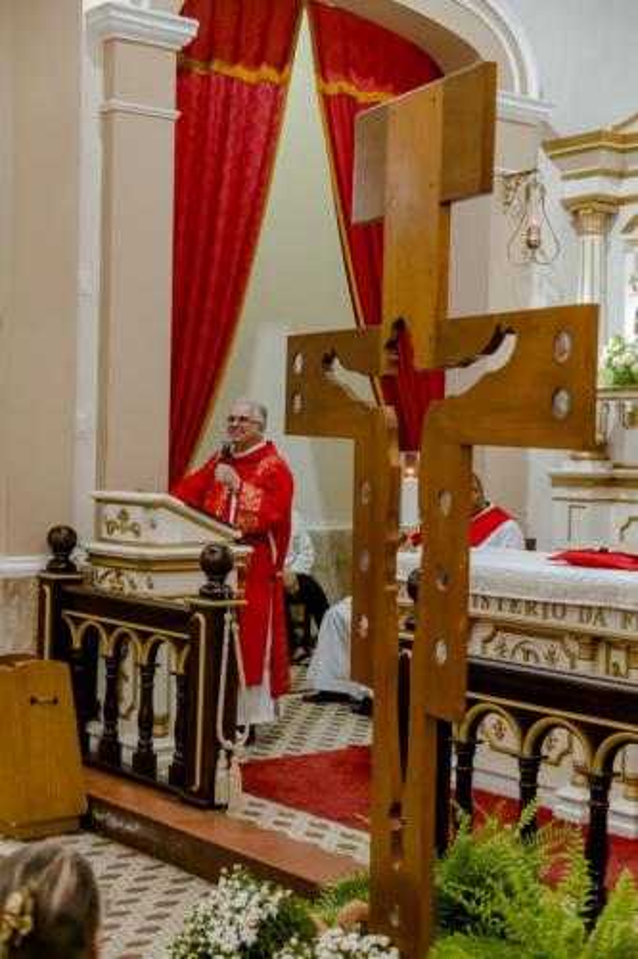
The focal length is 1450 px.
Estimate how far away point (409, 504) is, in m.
8.406
